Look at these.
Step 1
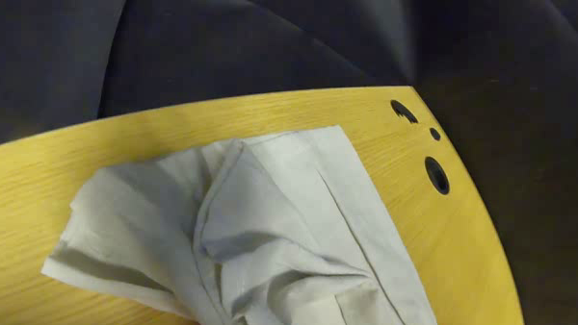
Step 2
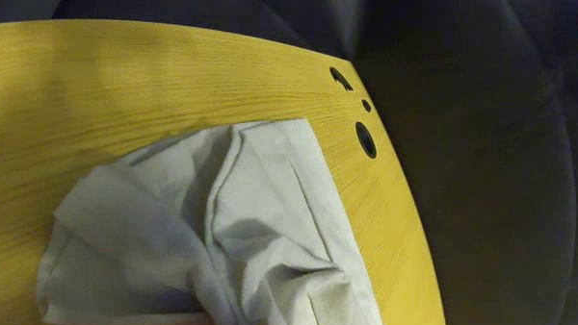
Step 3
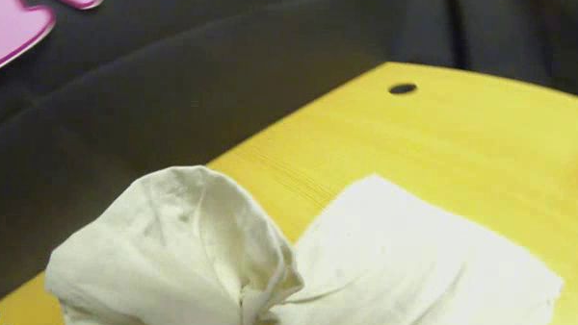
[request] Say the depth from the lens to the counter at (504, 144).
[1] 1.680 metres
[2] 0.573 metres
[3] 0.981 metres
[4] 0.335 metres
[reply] 4
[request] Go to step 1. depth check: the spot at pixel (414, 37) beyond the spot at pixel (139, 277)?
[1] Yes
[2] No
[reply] 1
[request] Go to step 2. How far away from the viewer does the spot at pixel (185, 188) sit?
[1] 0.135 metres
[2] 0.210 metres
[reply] 1
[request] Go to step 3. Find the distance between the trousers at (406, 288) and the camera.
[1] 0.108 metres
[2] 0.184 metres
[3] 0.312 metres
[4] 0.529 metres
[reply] 2
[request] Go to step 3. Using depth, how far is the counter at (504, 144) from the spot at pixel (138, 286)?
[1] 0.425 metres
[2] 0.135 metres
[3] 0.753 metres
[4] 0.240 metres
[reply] 1
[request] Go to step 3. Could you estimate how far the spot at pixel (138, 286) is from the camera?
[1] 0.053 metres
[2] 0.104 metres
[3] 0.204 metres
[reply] 2
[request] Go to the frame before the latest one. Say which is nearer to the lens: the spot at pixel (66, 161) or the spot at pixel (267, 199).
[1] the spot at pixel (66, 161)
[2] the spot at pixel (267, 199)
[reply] 1
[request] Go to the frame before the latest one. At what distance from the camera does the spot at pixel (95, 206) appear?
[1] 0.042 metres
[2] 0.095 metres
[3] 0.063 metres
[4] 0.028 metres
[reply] 2
